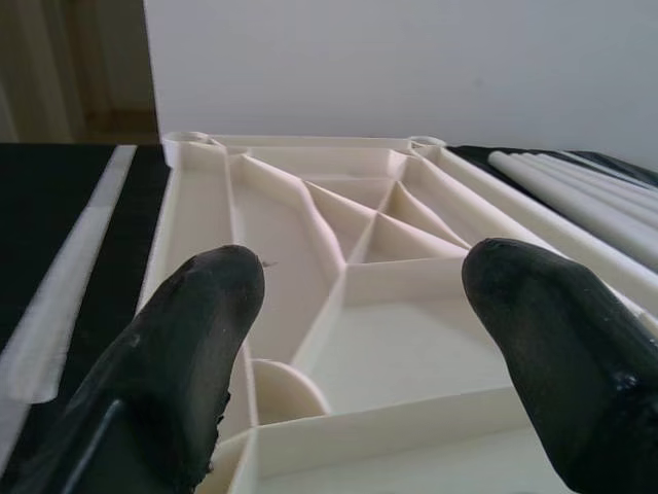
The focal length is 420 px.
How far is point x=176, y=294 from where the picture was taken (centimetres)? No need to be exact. 7 centimetres
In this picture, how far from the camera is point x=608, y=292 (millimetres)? 68 millimetres
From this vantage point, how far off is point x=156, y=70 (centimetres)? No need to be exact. 63 centimetres
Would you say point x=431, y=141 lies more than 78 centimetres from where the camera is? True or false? false
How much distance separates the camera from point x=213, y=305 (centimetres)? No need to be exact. 7 centimetres
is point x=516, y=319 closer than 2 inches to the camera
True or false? false
